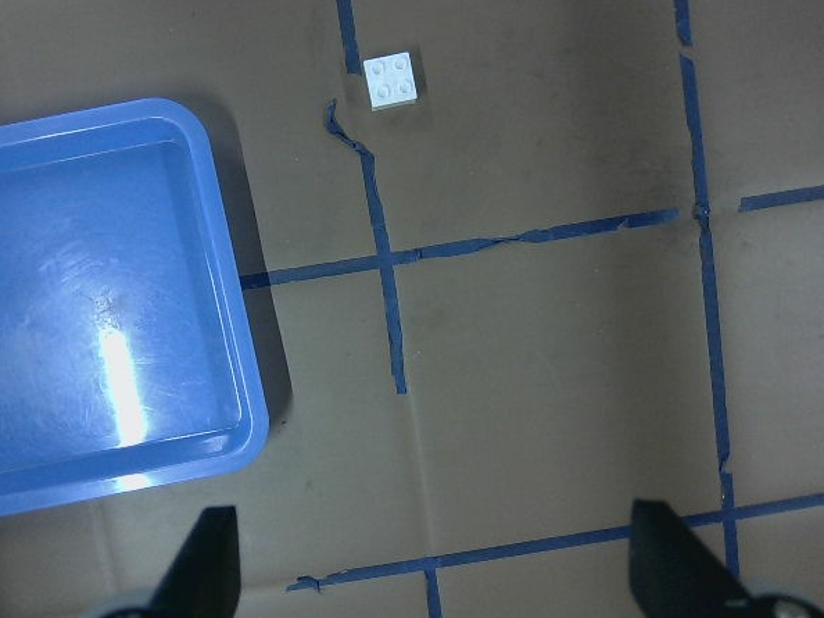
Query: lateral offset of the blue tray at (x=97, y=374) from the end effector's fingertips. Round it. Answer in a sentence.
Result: For the fingers to line up with the blue tray at (x=97, y=374), the hand should shift 22 centimeters to the left.
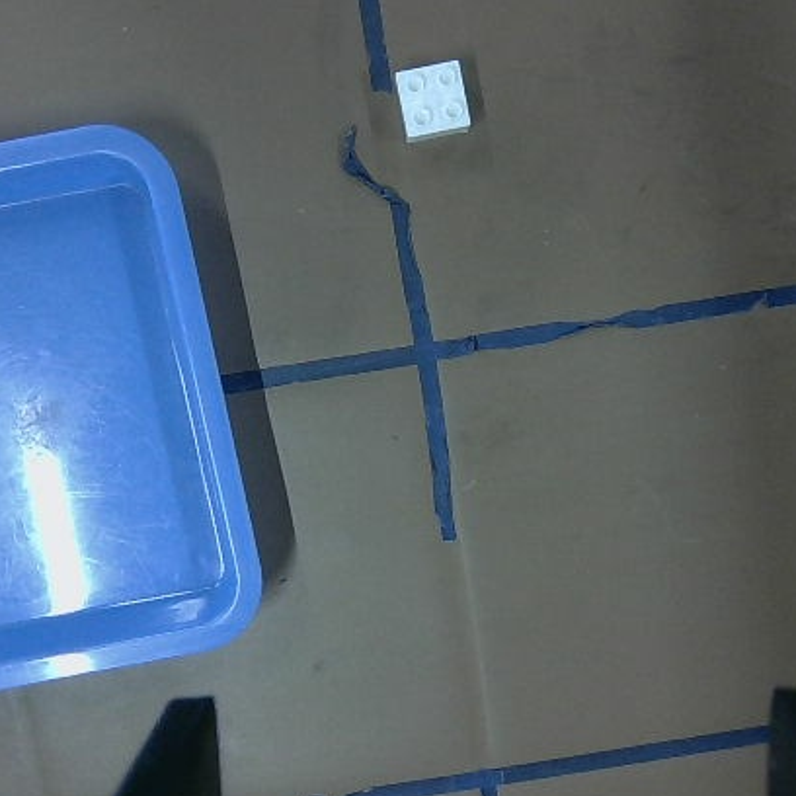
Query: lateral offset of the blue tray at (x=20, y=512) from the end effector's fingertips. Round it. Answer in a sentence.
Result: For the fingers to line up with the blue tray at (x=20, y=512), the hand should shift 22 centimeters to the left.
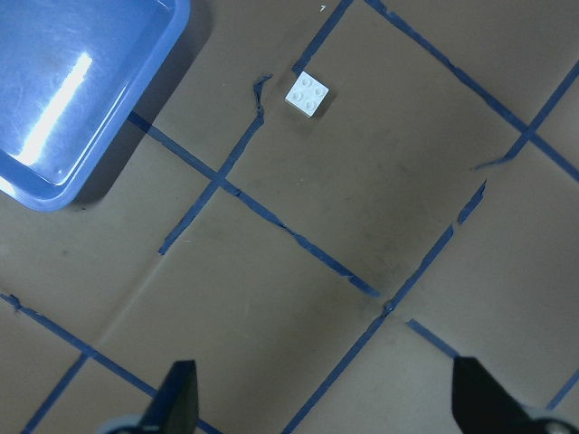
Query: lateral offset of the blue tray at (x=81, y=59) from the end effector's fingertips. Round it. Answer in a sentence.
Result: For the fingers to line up with the blue tray at (x=81, y=59), the hand should shift 22 centimeters to the left.
